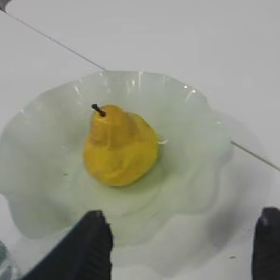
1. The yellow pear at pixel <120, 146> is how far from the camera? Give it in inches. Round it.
17 inches
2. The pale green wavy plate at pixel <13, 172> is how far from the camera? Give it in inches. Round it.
17 inches
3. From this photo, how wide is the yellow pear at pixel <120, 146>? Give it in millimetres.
70 millimetres
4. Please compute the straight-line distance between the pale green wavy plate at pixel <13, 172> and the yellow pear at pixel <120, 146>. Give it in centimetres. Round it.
11 centimetres
